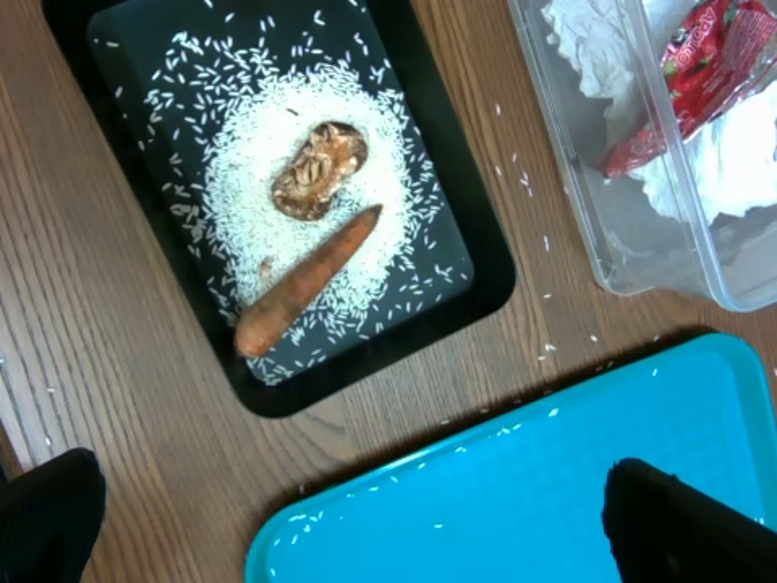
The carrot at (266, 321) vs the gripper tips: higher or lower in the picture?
higher
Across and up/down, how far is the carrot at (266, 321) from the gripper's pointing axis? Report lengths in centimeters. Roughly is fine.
5 to the left, 8 down
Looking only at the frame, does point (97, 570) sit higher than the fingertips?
no
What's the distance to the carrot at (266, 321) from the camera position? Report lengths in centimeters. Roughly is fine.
31
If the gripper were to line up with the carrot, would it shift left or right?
left
